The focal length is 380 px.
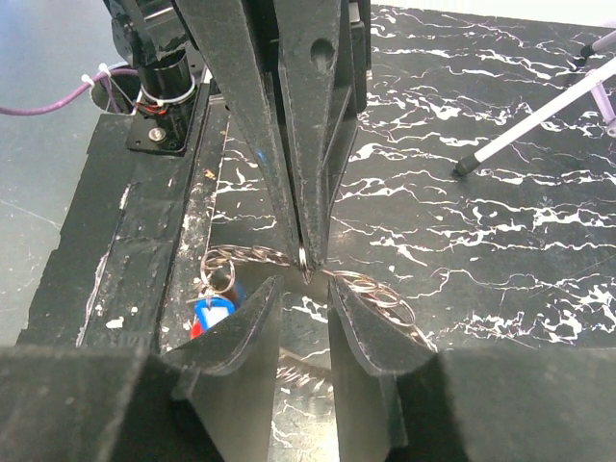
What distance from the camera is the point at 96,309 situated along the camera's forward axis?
0.360m

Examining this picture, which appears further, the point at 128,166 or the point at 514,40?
the point at 514,40

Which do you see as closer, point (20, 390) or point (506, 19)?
point (20, 390)

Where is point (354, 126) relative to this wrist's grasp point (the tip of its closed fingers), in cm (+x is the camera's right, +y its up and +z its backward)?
(2.3, 7.1, -2.8)

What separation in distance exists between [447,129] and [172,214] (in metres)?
0.365

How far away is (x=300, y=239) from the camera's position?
14.8cm

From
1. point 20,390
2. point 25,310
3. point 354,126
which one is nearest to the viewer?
point 20,390

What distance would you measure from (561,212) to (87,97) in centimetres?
61.1

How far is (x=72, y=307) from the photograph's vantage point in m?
0.355

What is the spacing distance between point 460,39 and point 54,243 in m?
0.631

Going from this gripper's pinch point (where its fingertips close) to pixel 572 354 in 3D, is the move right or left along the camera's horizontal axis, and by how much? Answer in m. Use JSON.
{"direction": "right", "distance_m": 0.025}

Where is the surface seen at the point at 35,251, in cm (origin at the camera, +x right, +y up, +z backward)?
(-27.7, -1.7, -37.8)

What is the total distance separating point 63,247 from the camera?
1.255 feet

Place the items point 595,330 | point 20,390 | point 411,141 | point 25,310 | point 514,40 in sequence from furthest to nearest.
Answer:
point 514,40
point 411,141
point 595,330
point 25,310
point 20,390

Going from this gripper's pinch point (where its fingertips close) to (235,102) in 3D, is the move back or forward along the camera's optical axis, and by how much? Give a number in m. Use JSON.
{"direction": "back", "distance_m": 0.020}

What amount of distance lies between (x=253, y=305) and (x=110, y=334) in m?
0.304

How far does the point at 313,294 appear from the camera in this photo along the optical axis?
381mm

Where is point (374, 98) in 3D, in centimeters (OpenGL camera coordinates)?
(9.1, 18.7, -51.7)

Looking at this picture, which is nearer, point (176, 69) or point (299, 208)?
point (299, 208)

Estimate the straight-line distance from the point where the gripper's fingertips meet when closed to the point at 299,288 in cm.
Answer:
23.7

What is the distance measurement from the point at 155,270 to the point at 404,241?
0.266 m

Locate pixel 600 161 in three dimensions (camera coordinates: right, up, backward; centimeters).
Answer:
(38.9, 9.8, -49.8)

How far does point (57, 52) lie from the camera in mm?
514

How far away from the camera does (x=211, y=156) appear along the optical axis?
455 mm

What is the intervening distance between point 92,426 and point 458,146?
523 mm

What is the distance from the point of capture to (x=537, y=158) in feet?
1.611

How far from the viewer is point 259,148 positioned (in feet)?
0.442
